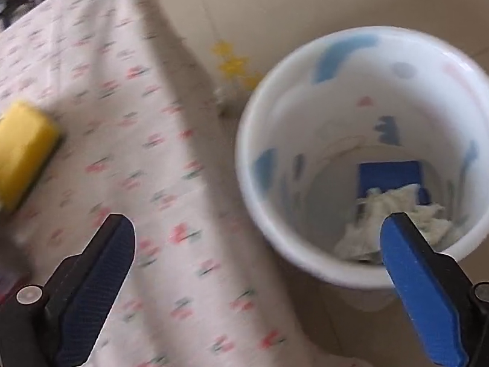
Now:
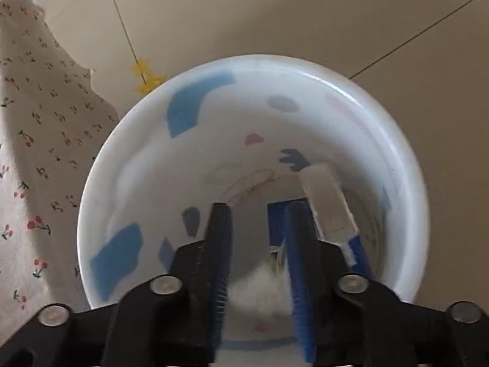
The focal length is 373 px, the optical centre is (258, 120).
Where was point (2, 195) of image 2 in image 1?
[148, 110]
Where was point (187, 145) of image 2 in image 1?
[321, 94]
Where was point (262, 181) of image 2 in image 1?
[351, 148]
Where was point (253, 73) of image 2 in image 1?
[391, 40]
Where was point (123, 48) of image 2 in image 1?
[205, 29]
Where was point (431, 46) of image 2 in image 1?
[484, 66]
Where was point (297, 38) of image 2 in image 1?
hidden
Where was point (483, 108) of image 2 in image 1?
out of view
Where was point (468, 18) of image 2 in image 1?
out of view
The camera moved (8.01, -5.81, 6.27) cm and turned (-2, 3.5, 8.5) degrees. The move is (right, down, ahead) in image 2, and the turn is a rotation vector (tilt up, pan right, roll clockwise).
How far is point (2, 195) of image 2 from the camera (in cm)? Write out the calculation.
In image 1: (148, 110)
Lens distortion: too large to triangulate
Estimated depth ≈ 22.0 cm
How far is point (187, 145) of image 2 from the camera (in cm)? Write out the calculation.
In image 1: (321, 94)
Lens distortion: small
With the camera's turn undone = (321, 94) rotated by (2, -3.5, -8.5) degrees = (293, 74)
Disparity in x = 293 - 187 = 106 px
Pixels from centre = 293 - 258 = 35 px
Depth = (focal length · move right - pixels from centre · move ahead) / disparity = (373 · 8.01 - 35 · 6.27) / 106 = (2987.73 - 219.45) / 106 = 2768.28 / 106 = 26.1 cm
